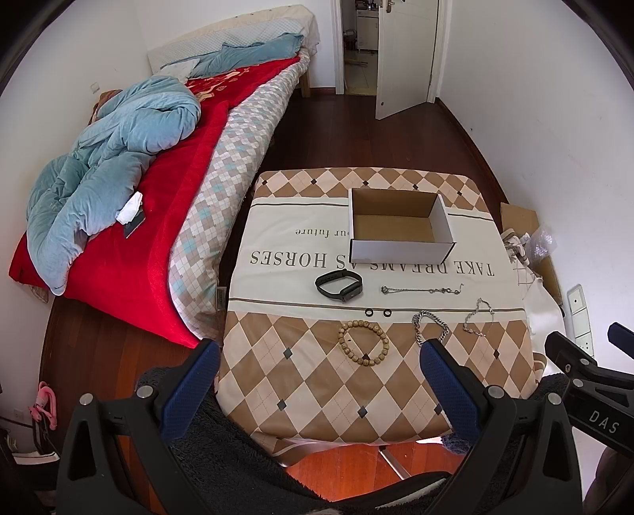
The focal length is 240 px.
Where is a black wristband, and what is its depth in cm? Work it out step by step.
Position in the image: (355, 288)
Opposite edges: (333, 270), (347, 301)
Apparent span = sqrt((347 - 333)^2 + (301 - 270)^2) = 34 px
True span: about 5.9 cm
Depth = focal length * true span / apparent span = 240 * 5.9 / 34 = 41.6 cm
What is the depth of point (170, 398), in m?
0.062
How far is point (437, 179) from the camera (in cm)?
54.1
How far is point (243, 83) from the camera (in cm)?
95.1
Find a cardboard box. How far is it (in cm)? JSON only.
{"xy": [395, 226], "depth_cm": 47.2}
